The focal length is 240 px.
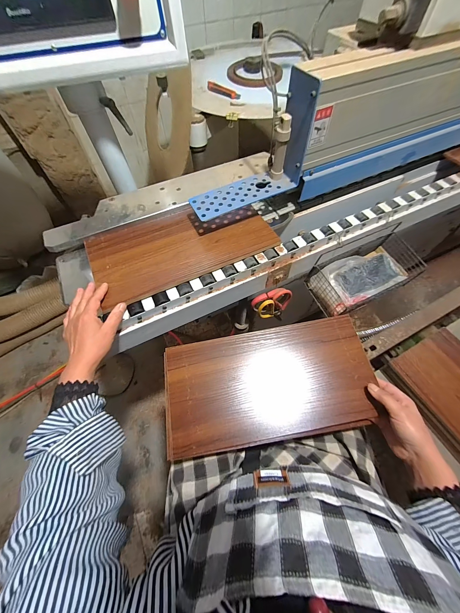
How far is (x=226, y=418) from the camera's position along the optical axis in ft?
1.411

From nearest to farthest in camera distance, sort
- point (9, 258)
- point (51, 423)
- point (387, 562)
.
point (387, 562) → point (51, 423) → point (9, 258)

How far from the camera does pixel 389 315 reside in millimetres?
1574

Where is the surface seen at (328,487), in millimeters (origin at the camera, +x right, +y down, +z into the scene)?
(114, 210, 280)

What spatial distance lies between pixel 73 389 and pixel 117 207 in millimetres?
415

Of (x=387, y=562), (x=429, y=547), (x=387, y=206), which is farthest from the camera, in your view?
(x=387, y=206)

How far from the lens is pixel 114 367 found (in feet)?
4.293

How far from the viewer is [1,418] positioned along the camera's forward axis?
3.946 ft

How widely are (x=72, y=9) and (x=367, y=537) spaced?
2.591 feet

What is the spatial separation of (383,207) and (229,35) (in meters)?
1.975

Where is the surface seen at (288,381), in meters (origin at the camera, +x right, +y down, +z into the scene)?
(0.113, 0.144, 0.461)

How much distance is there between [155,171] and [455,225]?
157.7cm

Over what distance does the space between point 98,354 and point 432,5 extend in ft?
2.583

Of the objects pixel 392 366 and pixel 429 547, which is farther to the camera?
pixel 392 366

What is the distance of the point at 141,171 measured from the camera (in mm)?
2033

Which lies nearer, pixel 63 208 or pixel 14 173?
pixel 14 173

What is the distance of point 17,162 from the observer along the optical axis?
63.71 inches

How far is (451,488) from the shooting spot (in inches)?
13.10

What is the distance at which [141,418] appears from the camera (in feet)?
3.858

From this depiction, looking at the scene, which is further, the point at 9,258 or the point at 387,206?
the point at 9,258

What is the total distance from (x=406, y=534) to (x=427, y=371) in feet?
1.435

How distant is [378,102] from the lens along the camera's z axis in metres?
0.571

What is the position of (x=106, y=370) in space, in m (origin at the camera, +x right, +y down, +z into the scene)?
(-0.674, 0.353, 1.320)
